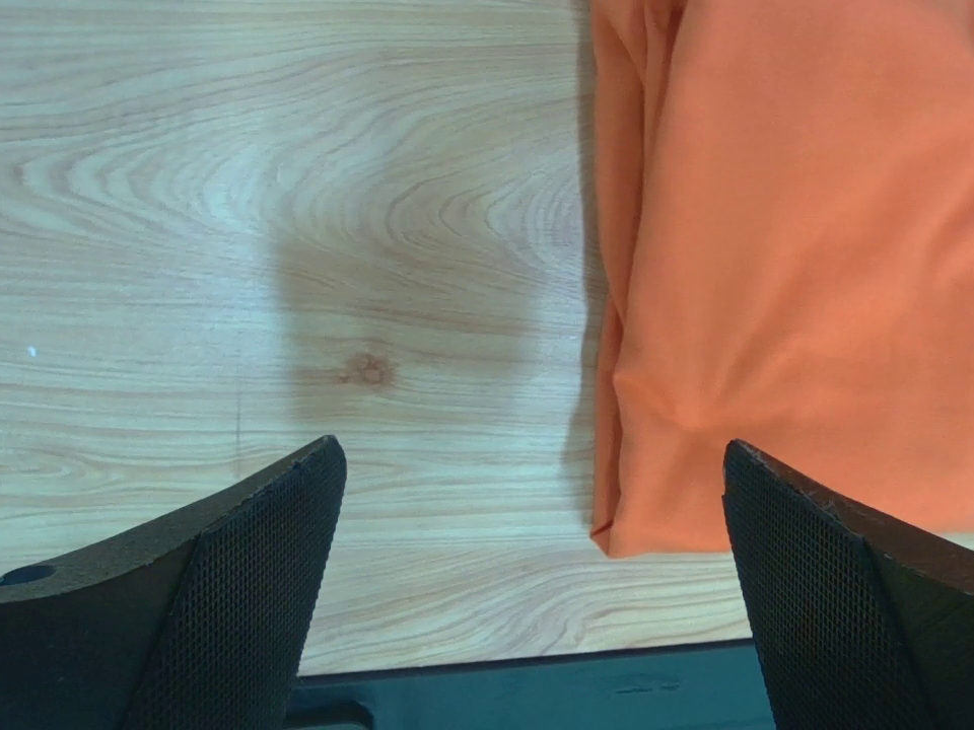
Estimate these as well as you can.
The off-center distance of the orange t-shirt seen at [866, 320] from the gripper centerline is 11.2 centimetres right.
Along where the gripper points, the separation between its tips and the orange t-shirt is 7.5 centimetres.
